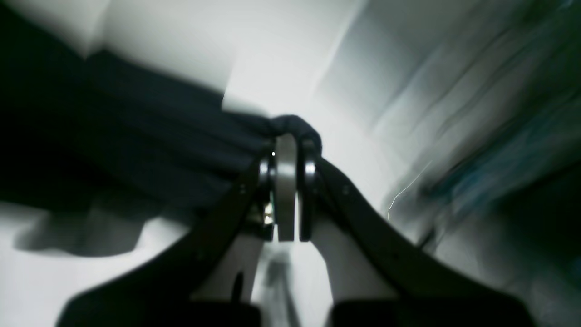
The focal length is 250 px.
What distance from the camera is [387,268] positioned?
0.172ft

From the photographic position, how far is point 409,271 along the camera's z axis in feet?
0.170

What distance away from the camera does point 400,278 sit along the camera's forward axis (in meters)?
0.050
